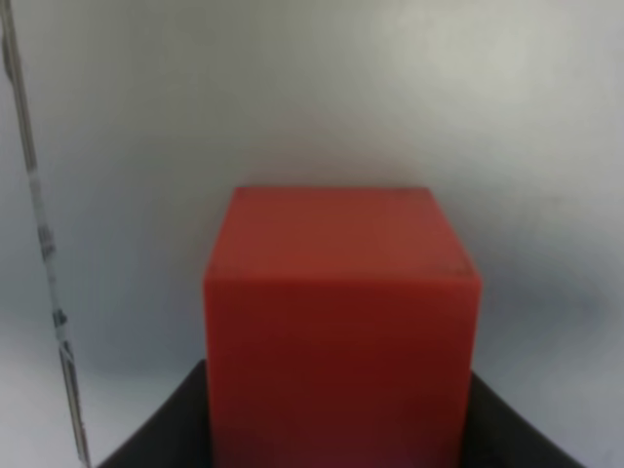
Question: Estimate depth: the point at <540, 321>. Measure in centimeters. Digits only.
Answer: 14.1

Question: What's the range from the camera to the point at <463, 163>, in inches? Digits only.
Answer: 4.9

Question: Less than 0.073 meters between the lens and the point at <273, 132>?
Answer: no

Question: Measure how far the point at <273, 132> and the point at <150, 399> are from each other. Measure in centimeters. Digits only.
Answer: 7.5

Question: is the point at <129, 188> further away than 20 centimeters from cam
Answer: no

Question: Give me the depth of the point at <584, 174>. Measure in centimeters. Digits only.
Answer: 12.7

